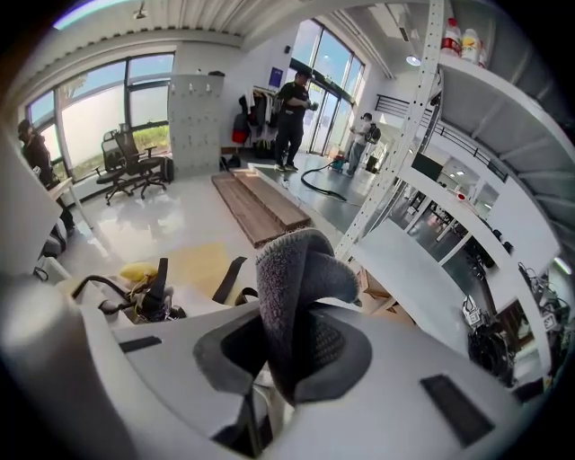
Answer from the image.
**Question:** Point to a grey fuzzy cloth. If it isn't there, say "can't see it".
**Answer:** (301, 270)

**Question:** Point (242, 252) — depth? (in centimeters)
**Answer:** 126

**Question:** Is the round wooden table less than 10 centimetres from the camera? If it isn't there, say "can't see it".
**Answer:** can't see it

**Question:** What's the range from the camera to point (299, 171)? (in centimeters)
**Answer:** 253

